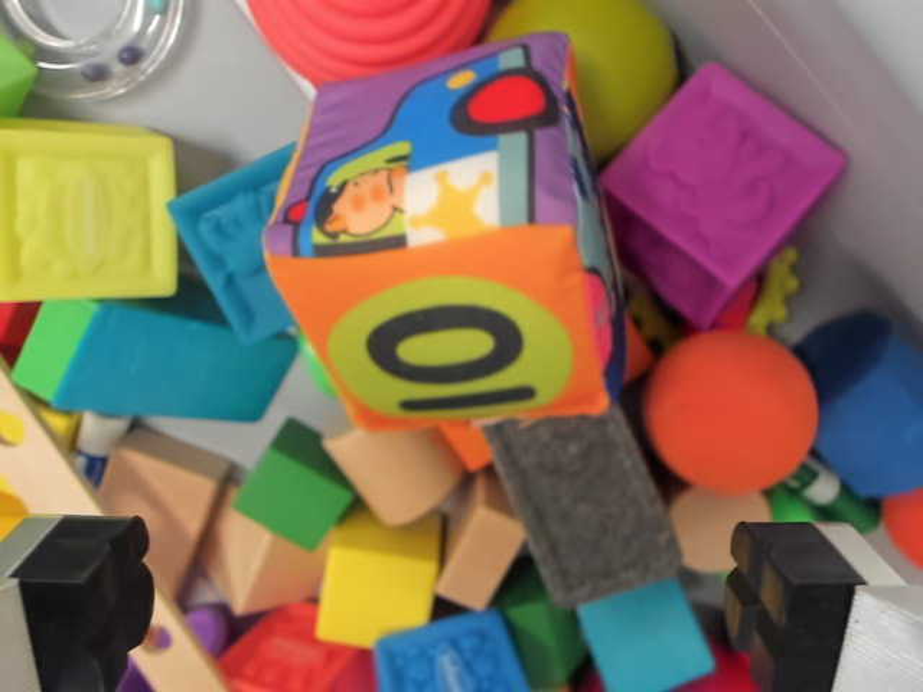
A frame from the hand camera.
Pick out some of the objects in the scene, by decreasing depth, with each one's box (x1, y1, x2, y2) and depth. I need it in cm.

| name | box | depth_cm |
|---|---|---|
| green wooden block | [498, 561, 587, 689] | 31.6 |
| yellow wooden cube | [36, 399, 82, 451] | 30.3 |
| green wooden block | [234, 420, 355, 551] | 30.2 |
| blue textured block | [577, 578, 714, 692] | 30.1 |
| yellow wooden cube | [316, 507, 441, 647] | 30.0 |
| blue textured block | [375, 610, 529, 692] | 29.8 |
| blue textured block | [13, 281, 297, 421] | 28.1 |
| clear plastic ring rattle | [0, 0, 185, 99] | 27.6 |
| gray felt eraser | [485, 407, 681, 608] | 26.9 |
| blue textured block | [795, 313, 923, 497] | 26.6 |
| green wooden block | [0, 36, 37, 117] | 25.7 |
| blue textured block | [167, 144, 294, 343] | 24.9 |
| orange ball | [643, 330, 818, 493] | 24.8 |
| yellow wooden cube | [0, 120, 177, 301] | 24.3 |
| purple textured block | [603, 63, 845, 329] | 22.9 |
| lime green ball | [487, 0, 678, 164] | 22.6 |
| colorful fabric cube | [264, 35, 622, 430] | 16.5 |

